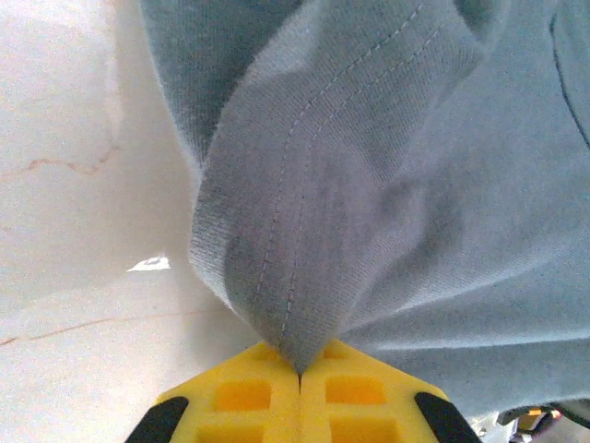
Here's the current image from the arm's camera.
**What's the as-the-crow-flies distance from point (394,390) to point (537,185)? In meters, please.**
0.151 m.

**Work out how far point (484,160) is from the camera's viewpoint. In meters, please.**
0.154 m.

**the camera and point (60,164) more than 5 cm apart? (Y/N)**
Y.

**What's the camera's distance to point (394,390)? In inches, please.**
2.5 in.

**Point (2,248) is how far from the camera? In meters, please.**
0.092 m.

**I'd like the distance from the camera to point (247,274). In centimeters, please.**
8.1 cm.

